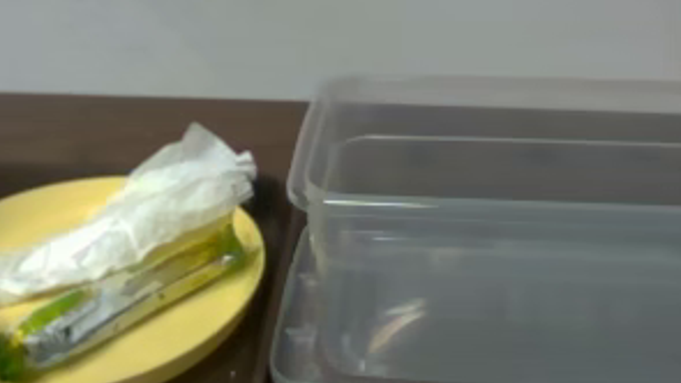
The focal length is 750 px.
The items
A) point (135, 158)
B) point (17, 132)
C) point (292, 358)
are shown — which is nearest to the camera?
point (292, 358)

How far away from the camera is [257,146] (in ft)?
1.818

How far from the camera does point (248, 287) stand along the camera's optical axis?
0.386 m

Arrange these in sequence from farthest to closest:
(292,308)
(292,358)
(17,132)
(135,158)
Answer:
(17,132) > (135,158) > (292,308) > (292,358)

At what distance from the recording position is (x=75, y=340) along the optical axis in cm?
34.1

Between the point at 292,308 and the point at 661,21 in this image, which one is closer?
the point at 292,308

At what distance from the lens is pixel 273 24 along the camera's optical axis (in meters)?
0.599

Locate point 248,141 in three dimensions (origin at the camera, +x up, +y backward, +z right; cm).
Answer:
(3.6, -55.8, -6.8)

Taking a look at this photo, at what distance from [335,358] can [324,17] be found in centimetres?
33.0

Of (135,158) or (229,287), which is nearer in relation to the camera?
(229,287)

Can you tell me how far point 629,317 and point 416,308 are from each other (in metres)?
0.086

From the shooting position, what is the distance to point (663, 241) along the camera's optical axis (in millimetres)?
282

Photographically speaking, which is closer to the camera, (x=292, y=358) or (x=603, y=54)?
(x=292, y=358)

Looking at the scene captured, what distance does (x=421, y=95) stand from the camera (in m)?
0.380

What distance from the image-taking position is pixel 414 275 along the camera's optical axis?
305 millimetres

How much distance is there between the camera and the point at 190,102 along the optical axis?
62.4 centimetres

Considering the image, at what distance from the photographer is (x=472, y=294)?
1.007 feet

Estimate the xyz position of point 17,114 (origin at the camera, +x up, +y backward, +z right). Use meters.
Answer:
(0.062, -0.609, -0.260)

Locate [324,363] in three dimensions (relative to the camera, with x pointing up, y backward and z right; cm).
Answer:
(-7.9, -34.4, -0.7)

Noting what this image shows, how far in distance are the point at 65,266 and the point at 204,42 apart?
27.7 centimetres

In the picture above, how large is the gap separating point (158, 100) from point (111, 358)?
1.058 feet

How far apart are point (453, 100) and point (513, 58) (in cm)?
23.4

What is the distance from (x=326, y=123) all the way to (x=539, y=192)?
0.127 m
